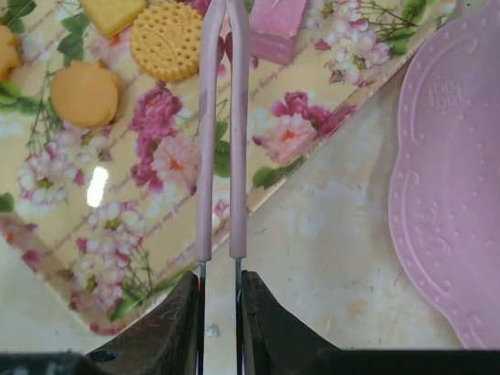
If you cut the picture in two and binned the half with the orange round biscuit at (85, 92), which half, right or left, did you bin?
left
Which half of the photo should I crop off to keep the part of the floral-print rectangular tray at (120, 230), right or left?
right
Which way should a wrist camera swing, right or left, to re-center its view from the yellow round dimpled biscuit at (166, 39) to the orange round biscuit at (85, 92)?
left
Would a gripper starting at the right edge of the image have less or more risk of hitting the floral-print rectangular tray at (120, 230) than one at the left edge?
less
